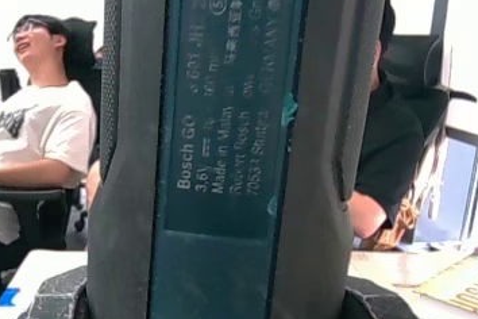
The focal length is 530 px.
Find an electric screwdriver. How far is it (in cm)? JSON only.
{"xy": [245, 3], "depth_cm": 5.8}
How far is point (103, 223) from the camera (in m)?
0.069
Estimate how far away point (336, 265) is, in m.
0.070
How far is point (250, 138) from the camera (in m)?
0.060
